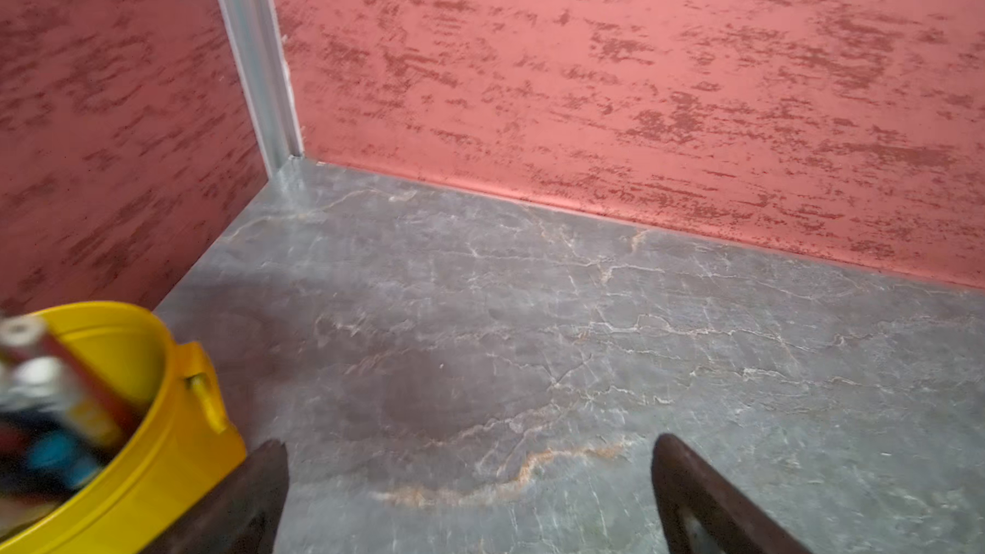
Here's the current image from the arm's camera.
<question>Cutting the print down the middle and keeping only the right piece, would you still have most of the pens seen at x=32, y=375?</question>
<answer>no</answer>
<question>Which side of the frame, right or left, holds the yellow cup seen at x=164, y=467?</question>
<answer>left</answer>
<question>Should a person facing the camera turn left to look at the pens seen at x=32, y=375?</question>
<answer>no</answer>
<question>If this photo were cropped to just its left half, would most of the yellow cup seen at x=164, y=467 survive the crop?</question>
<answer>yes</answer>
<question>Considering only the yellow cup seen at x=164, y=467 and the pens seen at x=32, y=375, is the pens seen at x=32, y=375 in the foreground or the background?</question>
<answer>the foreground</answer>
<question>If objects were handed over in order from the top of the image to the bottom, which of the pens seen at x=32, y=375 or the yellow cup seen at x=164, y=467 would be handed over first?</question>
<answer>the pens</answer>
